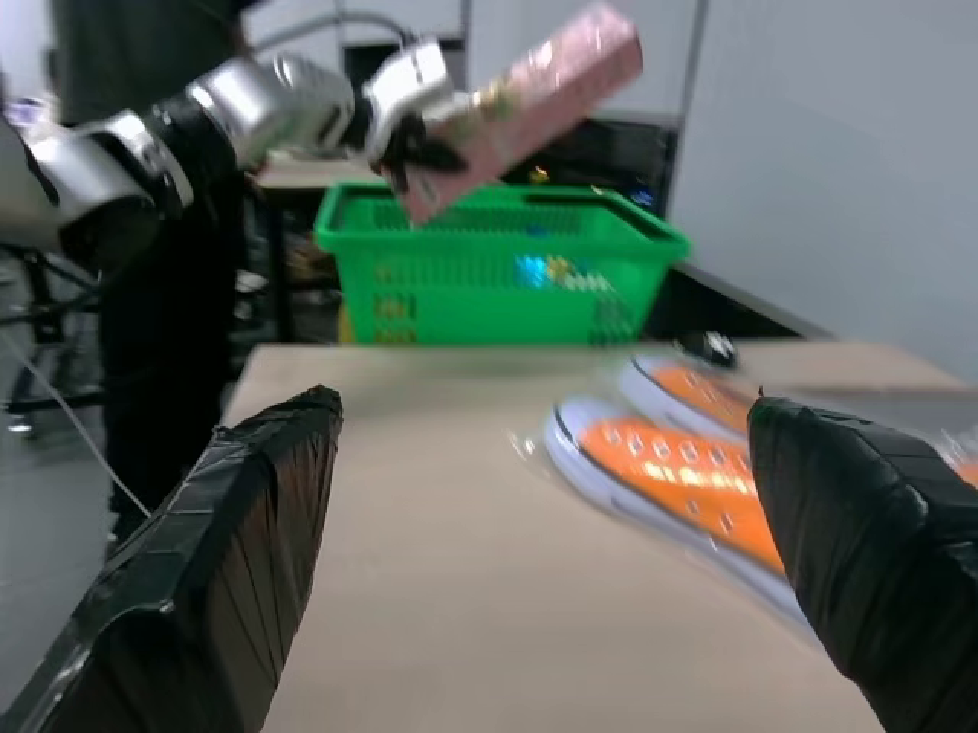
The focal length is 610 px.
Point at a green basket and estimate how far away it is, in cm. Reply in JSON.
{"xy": [408, 281], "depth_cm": 63.0}
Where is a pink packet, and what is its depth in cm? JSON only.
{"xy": [547, 92], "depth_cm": 47.8}
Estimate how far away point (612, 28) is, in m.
0.469
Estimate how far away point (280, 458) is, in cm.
7.4
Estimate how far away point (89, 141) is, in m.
0.355
